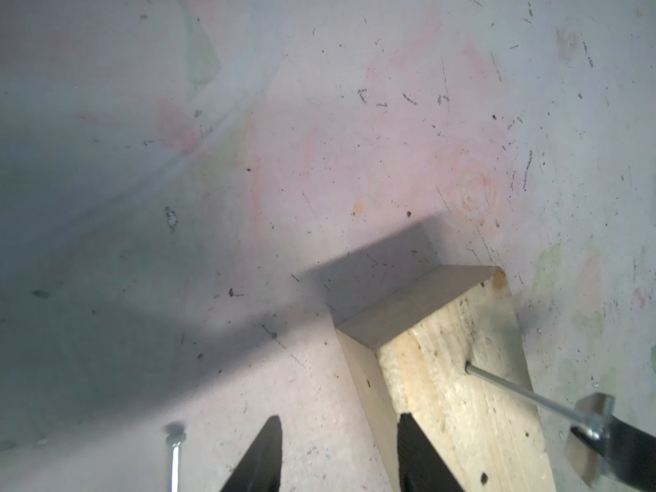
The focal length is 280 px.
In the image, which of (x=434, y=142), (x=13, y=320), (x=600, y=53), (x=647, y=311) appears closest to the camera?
(x=13, y=320)

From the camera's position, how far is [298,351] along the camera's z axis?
0.13 metres

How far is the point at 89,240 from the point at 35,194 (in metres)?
0.02

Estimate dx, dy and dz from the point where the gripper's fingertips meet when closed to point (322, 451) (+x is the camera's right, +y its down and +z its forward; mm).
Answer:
(-6, 40, 41)

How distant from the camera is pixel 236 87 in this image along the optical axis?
0.407 ft

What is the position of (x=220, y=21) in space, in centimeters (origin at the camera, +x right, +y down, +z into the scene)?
(-4.4, -8.7, 12.3)

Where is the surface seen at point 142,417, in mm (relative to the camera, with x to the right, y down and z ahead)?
(-72, 63, 106)

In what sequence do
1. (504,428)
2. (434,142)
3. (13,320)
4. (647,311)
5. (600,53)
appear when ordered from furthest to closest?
(647,311), (600,53), (434,142), (504,428), (13,320)

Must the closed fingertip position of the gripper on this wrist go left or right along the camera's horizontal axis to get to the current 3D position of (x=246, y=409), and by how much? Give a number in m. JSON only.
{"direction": "left", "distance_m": 0.040}

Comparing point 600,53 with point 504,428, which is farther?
point 600,53

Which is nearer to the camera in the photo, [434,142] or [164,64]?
[164,64]

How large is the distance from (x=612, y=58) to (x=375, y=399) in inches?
13.55

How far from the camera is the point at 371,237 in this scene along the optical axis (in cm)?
14.7

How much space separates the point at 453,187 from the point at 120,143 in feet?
0.55

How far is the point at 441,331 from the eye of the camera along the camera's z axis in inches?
4.47

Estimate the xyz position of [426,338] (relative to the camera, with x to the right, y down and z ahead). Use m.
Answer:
(0.041, 0.036, 0.110)

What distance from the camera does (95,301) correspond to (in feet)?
0.34

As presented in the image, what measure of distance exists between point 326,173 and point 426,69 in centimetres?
8.9

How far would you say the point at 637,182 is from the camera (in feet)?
0.86

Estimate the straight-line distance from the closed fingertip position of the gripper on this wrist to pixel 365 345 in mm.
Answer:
27

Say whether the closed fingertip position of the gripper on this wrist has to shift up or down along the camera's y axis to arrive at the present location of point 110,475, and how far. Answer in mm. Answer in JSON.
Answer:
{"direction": "down", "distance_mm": 25}

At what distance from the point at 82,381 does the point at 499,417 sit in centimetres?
17.7

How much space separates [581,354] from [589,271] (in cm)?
6.7

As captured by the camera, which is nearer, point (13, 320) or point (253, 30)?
point (13, 320)

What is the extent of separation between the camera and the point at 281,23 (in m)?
0.13

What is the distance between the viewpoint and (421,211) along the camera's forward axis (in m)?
0.16

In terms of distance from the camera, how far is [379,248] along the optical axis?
0.15 metres
